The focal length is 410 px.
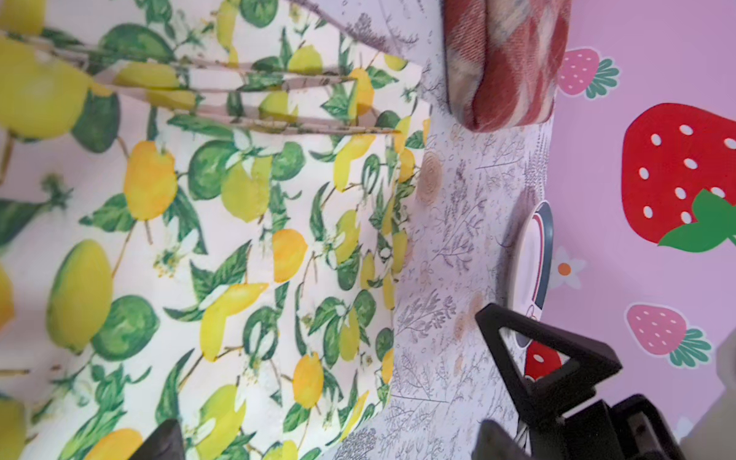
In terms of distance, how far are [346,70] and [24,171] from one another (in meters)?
0.147

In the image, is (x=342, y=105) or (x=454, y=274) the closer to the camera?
(x=342, y=105)

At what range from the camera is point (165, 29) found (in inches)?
5.00

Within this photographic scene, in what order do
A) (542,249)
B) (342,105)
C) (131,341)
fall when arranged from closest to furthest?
(131,341) < (342,105) < (542,249)

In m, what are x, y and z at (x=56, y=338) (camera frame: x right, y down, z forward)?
(-0.077, 0.025, 0.096)

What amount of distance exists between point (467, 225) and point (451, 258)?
0.039 m

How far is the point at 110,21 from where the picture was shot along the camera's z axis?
0.112 meters

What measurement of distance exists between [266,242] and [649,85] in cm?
64.3

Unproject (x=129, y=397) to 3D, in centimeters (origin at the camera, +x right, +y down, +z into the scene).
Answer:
(-7.0, 4.5, 11.6)

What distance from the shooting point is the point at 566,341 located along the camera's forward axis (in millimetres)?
250

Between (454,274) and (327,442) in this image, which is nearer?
(327,442)

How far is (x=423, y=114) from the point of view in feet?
0.907

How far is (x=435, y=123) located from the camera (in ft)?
1.019

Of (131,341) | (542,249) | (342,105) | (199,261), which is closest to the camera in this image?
(131,341)

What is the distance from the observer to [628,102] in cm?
61.4

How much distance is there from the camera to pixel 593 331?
2.178 feet

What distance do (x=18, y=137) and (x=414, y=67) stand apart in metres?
0.211

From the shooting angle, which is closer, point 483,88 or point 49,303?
point 49,303

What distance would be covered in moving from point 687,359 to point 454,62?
54.6 centimetres

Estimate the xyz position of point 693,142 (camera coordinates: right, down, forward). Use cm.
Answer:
(42.5, -11.0, 57.8)

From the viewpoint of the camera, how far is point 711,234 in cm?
57.7

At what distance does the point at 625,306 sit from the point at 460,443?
0.344 m

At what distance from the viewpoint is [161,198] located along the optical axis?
122 mm
